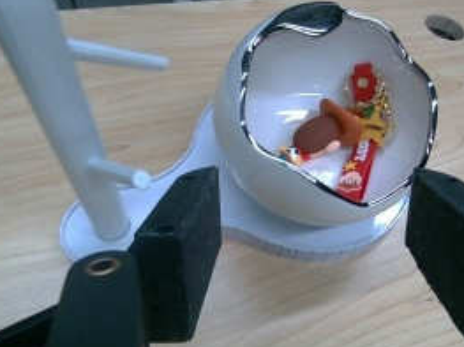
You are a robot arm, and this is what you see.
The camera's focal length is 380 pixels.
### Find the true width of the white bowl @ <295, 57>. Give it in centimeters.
roughly 12.8 cm

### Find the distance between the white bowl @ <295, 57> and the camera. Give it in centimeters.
roughly 25.9 cm

